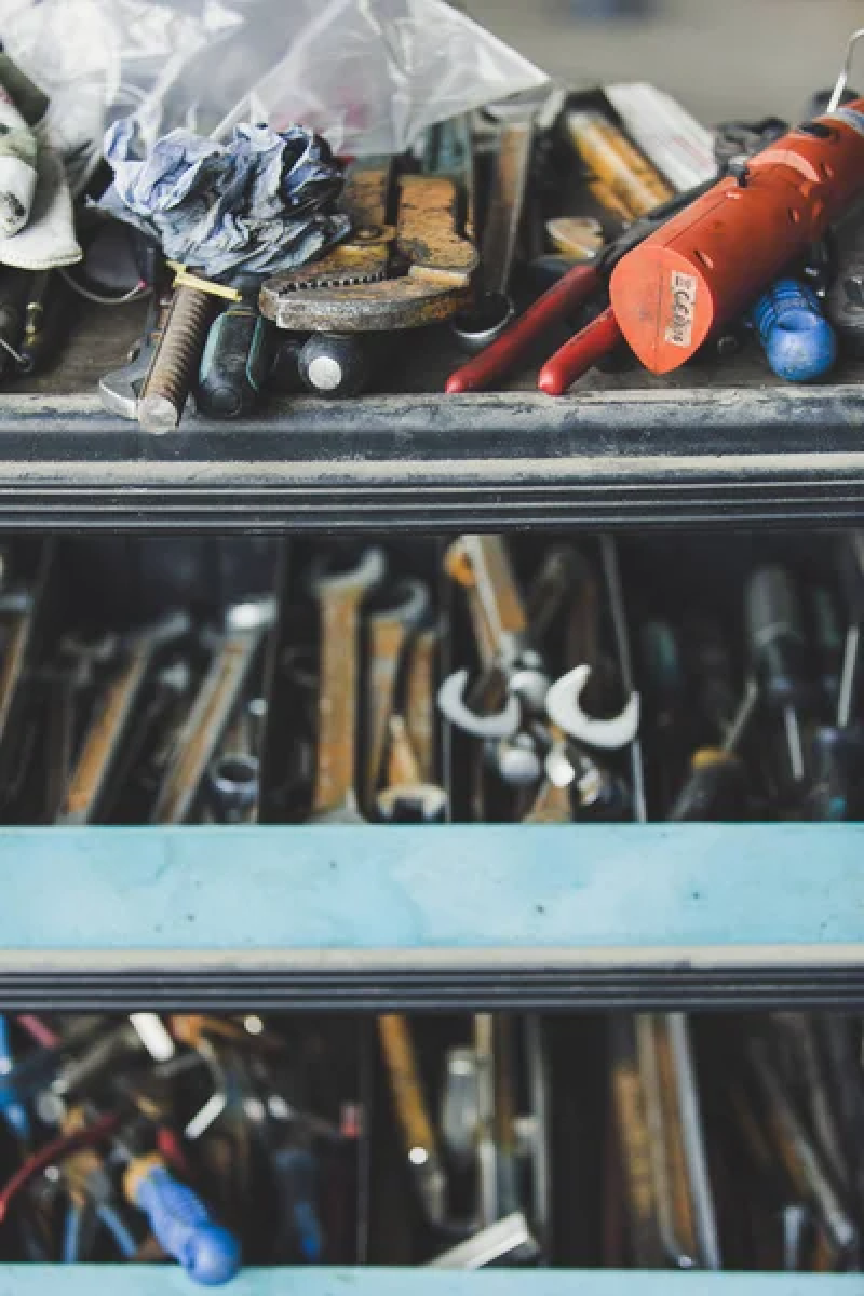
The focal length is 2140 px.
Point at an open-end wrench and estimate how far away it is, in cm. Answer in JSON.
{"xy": [340, 683], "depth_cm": 142.1}
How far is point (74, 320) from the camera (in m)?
1.124
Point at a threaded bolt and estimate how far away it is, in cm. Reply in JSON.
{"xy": [176, 361], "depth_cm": 101.8}
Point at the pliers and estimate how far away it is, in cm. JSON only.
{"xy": [560, 312], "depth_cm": 108.3}
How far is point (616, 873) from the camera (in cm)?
115.4
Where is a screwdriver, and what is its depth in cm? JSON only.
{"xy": [778, 651], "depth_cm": 143.4}
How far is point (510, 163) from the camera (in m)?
1.255
